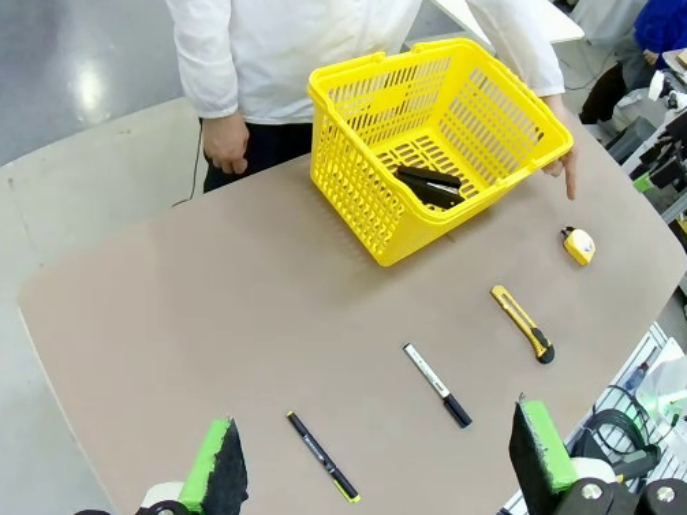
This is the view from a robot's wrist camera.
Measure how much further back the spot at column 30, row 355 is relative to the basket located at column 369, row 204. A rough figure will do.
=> 26in more distance.
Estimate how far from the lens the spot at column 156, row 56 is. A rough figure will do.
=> Approximately 80in.
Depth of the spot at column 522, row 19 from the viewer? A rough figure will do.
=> I'd say 28in.
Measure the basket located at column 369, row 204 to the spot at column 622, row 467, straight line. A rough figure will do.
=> 27in or so.
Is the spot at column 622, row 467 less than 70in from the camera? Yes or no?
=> Yes.
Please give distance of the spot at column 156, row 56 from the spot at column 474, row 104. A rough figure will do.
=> Best guess: 70in.
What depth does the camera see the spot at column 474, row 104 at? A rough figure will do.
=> Its depth is about 31in.
